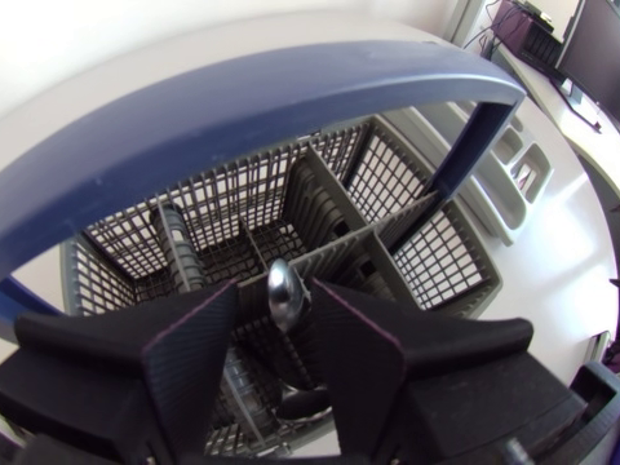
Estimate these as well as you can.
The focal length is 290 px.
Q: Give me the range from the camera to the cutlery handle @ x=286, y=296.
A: 11.7 cm
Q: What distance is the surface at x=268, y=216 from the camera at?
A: 23.7 cm
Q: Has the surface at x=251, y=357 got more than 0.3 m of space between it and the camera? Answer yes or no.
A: no
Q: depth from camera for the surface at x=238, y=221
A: 21.8 cm
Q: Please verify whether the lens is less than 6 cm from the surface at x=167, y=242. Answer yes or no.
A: no
